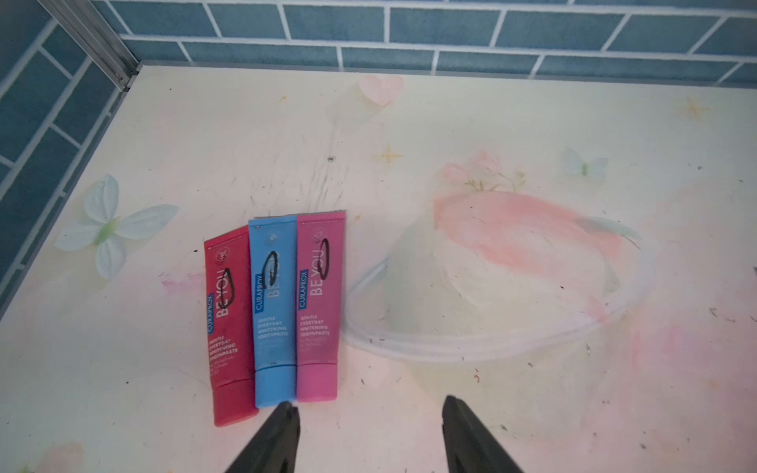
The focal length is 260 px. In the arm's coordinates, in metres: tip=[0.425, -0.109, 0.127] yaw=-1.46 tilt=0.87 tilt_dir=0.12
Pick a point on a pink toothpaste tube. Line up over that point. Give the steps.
Pink toothpaste tube: at (319, 227)
Going straight down, the gripper lands at: (374, 381)
Gap right in the image ≈ -0.047 m
Gap up in the image ≈ 0.118 m
Image right, in the arm's axes = (cos(yaw), sin(yaw)) = (cos(-1.46), sin(-1.46)) = (0.111, -0.994)
Image up, in the arm's axes = (-sin(yaw), cos(yaw)) = (0.994, 0.111)
Move = gap right · image right + gap up · image up = -0.047 · (0.111, -0.994) + 0.118 · (0.994, 0.111) = (0.112, 0.060) m
Goal = tip + move = (0.425, -0.109) + (0.112, 0.060) = (0.537, -0.049) m
Distance to move = √(0.112² + 0.060²) = 0.127 m
Already lined up (within 0.02 m)? 0.127 ≥ 0.02, so no
